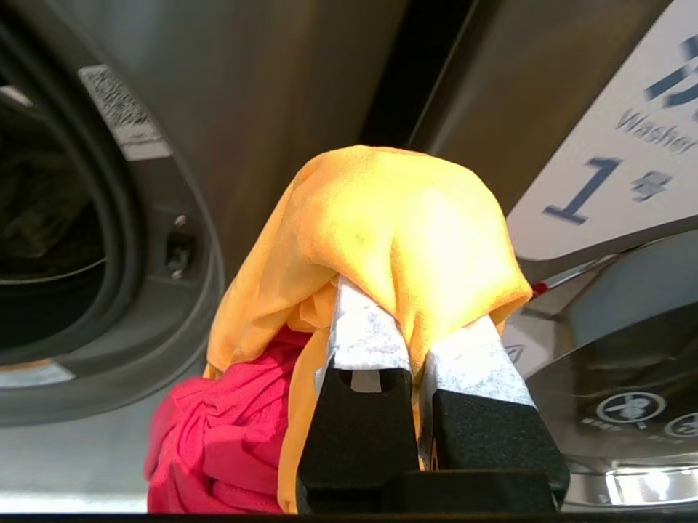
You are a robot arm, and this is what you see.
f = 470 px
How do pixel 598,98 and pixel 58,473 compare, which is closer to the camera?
That's pixel 598,98.
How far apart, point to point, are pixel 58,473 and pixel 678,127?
Somewhere around 765 mm.
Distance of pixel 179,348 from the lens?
It's about 400 mm away.
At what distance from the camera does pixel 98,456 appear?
About 572 mm.
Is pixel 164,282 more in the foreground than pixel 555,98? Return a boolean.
false
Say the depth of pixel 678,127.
The depth is 209 mm.
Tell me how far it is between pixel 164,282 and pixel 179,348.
I'd say 68 mm.
